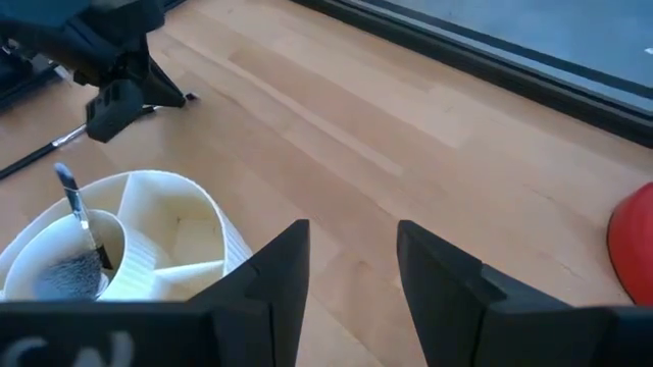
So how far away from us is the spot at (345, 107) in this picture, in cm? 37.3 centimetres
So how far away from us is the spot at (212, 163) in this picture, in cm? 35.0 centimetres
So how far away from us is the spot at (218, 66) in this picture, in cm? 44.2 centimetres
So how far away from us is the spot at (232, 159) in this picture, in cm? 35.0 centimetres
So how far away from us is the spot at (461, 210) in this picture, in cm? 28.8 centimetres
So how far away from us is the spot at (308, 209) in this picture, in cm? 30.7 centimetres
